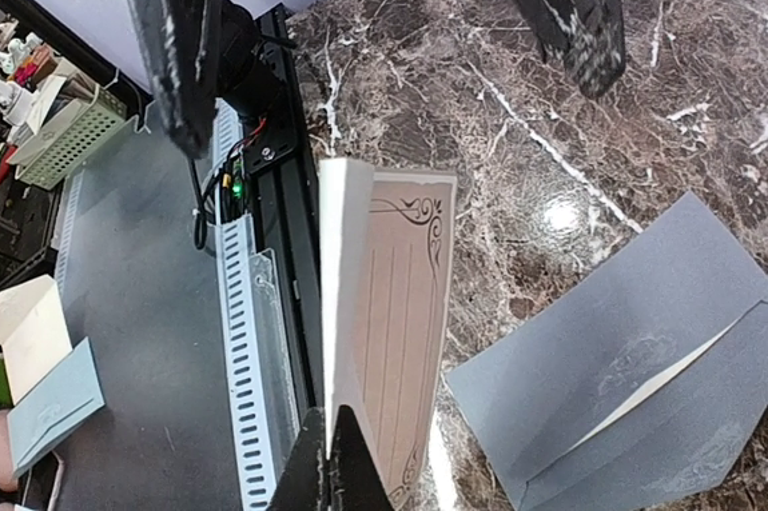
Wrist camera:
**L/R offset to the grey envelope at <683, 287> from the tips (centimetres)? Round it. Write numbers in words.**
right by twenty-three centimetres

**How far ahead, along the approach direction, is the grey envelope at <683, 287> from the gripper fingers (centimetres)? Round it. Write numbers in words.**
twelve centimetres

